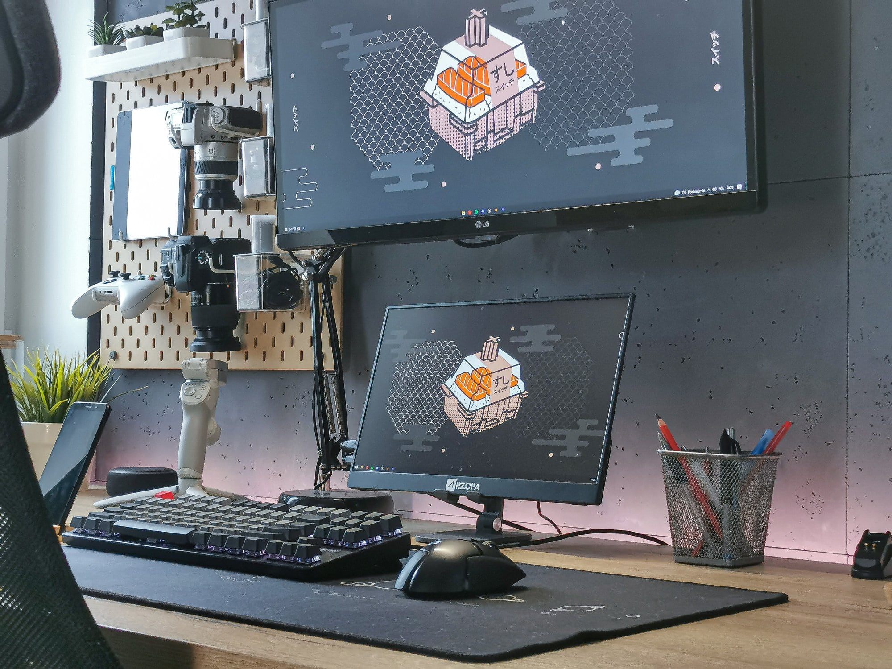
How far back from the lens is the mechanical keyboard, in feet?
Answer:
4.6 feet
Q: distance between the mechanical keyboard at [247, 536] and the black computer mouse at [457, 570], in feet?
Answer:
0.8 feet
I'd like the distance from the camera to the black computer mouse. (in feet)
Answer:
4.2 feet
